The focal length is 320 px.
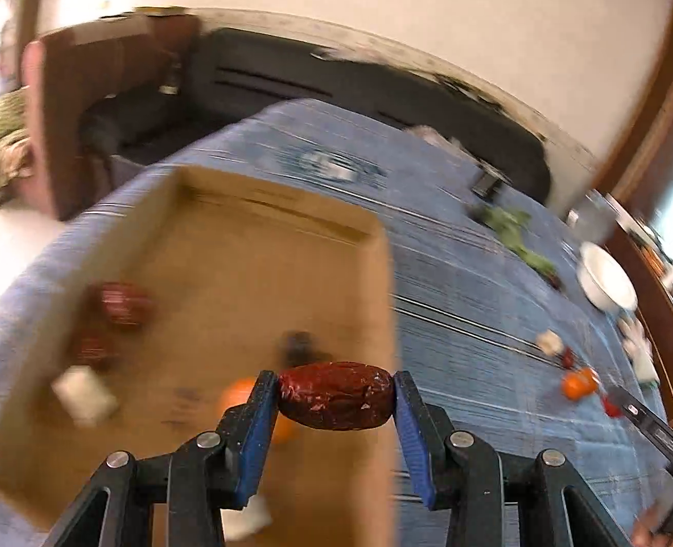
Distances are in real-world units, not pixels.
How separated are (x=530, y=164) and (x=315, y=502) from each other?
1508 mm

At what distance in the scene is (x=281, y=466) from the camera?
14.8 cm

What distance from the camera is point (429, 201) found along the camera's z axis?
439 millimetres

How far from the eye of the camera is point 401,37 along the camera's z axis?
3.898ft

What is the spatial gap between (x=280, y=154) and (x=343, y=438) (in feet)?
1.199

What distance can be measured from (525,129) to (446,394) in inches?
60.39

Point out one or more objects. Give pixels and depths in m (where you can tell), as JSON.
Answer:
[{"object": "cardboard box", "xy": [378, 284], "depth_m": 0.241}, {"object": "orange fruit", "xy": [239, 395]}, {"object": "dark red date", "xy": [335, 401], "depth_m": 0.099}]

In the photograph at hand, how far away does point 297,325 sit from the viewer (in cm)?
22.1

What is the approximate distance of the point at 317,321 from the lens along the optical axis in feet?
0.753

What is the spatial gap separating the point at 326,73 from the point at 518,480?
144.9 cm

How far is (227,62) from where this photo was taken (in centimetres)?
120.0

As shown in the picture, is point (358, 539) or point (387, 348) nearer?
point (358, 539)

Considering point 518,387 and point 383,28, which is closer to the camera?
point 518,387

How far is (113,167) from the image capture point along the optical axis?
0.984 m

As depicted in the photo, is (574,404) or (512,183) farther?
(512,183)

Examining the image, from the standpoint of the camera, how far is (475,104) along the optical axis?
3.856ft

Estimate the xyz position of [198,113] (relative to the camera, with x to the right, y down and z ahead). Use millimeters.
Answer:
(-650, -773, 1272)

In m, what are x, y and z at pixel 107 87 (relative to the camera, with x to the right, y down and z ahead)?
(-0.984, -0.837, 0.927)
